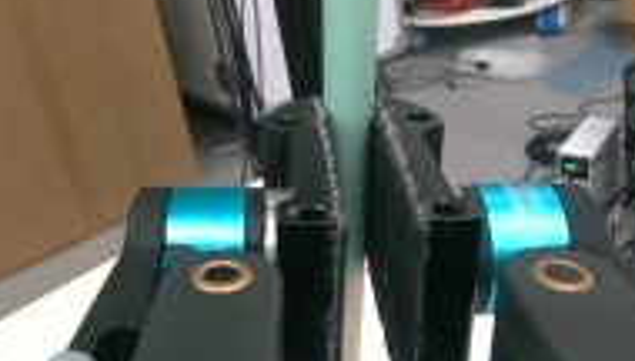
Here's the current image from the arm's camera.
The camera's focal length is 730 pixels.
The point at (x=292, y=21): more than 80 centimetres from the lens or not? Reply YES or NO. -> YES
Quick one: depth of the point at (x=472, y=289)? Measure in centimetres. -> around 8 centimetres
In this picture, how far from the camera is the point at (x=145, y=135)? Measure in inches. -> around 83 inches
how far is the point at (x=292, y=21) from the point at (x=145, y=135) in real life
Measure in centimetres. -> around 80 centimetres
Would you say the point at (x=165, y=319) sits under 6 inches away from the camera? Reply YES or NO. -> YES
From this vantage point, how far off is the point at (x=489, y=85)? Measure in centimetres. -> around 262 centimetres
